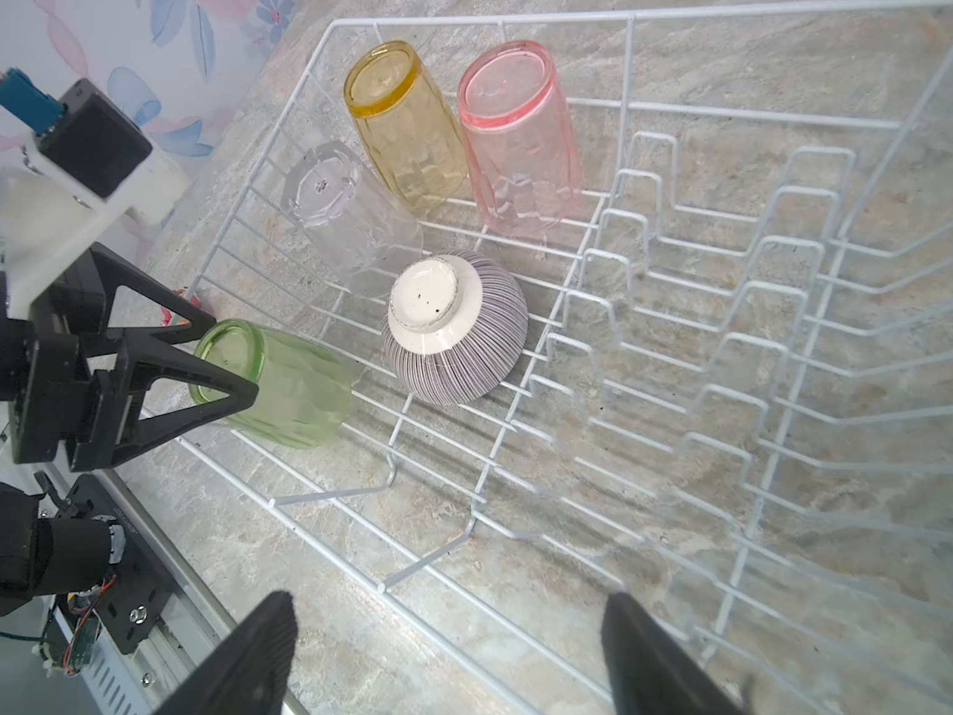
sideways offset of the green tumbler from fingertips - left: 11 cm
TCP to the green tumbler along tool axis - 19 cm
